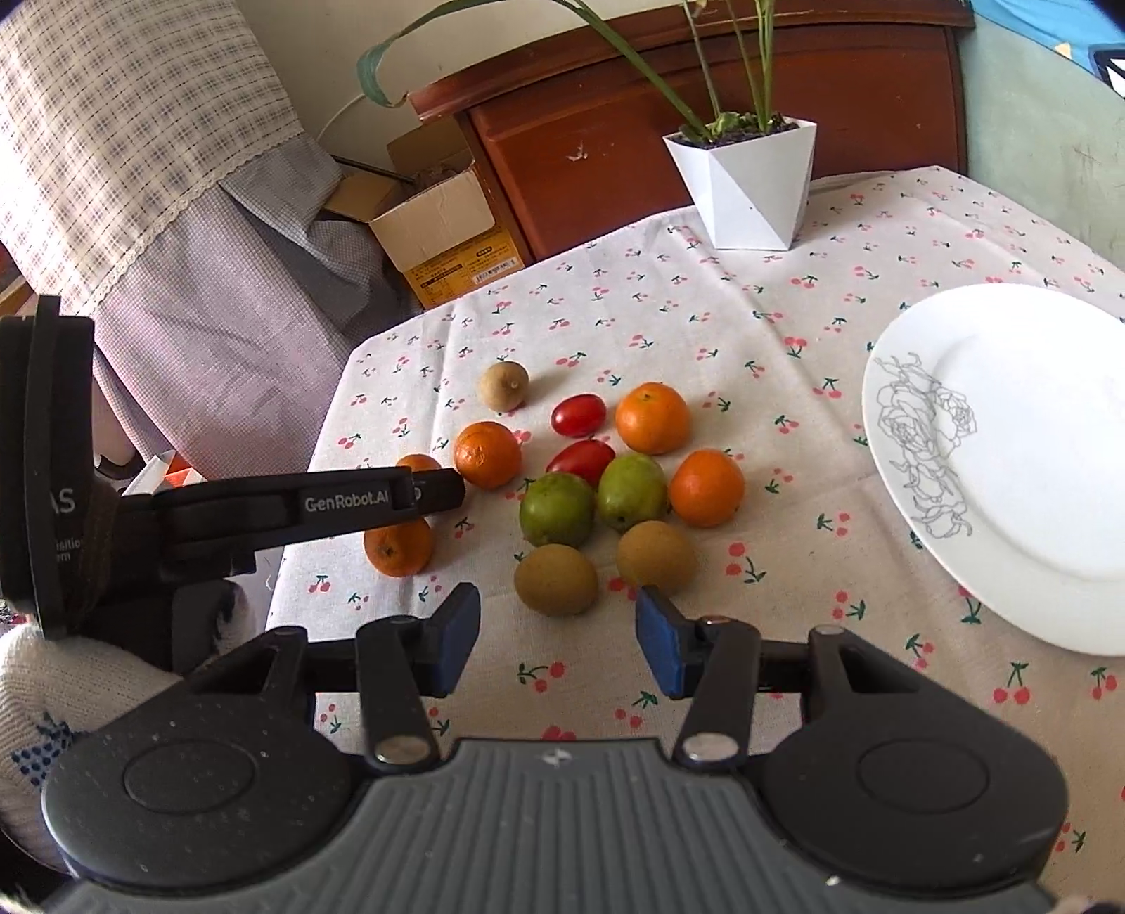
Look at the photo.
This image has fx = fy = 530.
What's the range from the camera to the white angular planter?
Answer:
approx. 27.9 cm
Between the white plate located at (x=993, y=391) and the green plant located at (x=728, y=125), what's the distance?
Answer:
approx. 23.2 cm
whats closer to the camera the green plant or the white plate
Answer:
the white plate
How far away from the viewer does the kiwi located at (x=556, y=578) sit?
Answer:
approx. 18.0 cm
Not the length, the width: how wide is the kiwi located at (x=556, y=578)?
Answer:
approx. 3.0 cm
